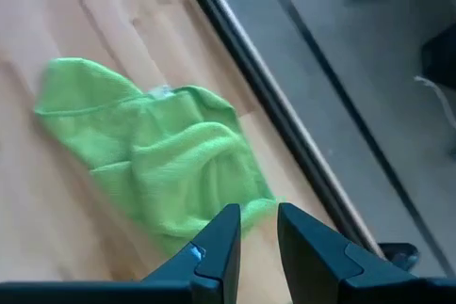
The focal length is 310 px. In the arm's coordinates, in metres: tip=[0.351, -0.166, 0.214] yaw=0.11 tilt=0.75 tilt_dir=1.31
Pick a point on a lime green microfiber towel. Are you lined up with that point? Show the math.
Lime green microfiber towel: pixel (161, 149)
Going straight down, the gripper lands at: (174, 254)
Gap right in the image: about -0.025 m
Gap up in the image: about 0.093 m
Image right, in the arm's axes = (cos(yaw), sin(yaw)) = (cos(0.11), sin(0.11)) = (0.994, 0.110)
Image up, in the arm's axes = (-sin(yaw), cos(yaw)) = (-0.110, 0.994)
Move = gap right * image right + gap up * image up = -0.025 * (0.994, 0.110) + 0.093 * (-0.110, 0.994) = (-0.035, 0.090) m
New position = tip + move = (0.351, -0.166) + (-0.035, 0.090) = (0.316, -0.076) m
Length of the move = sqrt((-0.035)^2 + 0.090^2) = 0.097 m
Lined up (within 0.02 m)? 0.097 >= 0.02, so no
